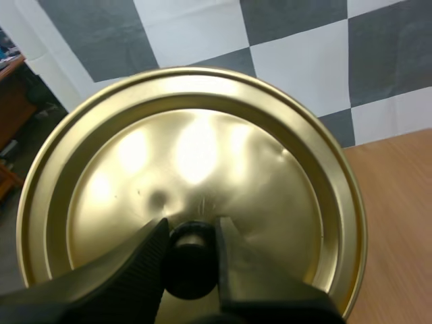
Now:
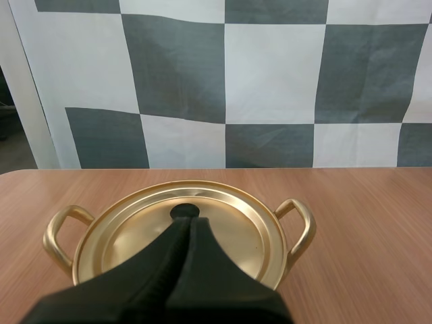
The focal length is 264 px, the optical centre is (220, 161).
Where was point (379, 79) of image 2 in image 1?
[411, 51]
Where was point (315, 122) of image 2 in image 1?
[351, 106]
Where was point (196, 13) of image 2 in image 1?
[223, 46]
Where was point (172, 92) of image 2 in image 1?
hidden
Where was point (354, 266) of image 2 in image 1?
[398, 244]
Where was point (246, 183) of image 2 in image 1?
hidden
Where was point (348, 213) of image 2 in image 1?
[392, 192]
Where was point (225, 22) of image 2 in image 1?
[250, 45]
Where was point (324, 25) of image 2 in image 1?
[346, 20]
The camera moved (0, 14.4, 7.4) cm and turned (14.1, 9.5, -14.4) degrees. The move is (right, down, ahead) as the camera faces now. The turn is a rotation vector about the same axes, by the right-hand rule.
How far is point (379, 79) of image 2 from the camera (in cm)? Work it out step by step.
Match in image 1: (411, 51)
Lens distortion: small
With the camera's turn undone = (411, 51) rotated by (-14.1, -9.5, 14.4) degrees = (355, 166)
Parallax in y = 166 - 79 = 87 px
Pixels from centre = 166 - 161 = 5 px
Depth = (focal length * move down - pixels from centre * move ahead) / parallax = (264 * 14.4 - 5 * 7.4) / 87 = (3801.6 - 37) / 87 = 3764.6 / 87 = 43.3 cm
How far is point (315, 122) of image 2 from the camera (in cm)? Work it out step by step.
Match in image 1: (351, 106)
Lens distortion: small
With the camera's turn undone = (351, 106) rotated by (-14.1, -9.5, 14.4) degrees = (301, 199)
Parallax in y = 199 - 122 = 77 px
Pixels from centre = 199 - 161 = 38 px
Depth = (focal length * move down - pixels from centre * move ahead) / parallax = (264 * 14.4 - 38 * 7.4) / 77 = (3801.6 - 281.2) / 77 = 3520.4 / 77 = 45.7 cm
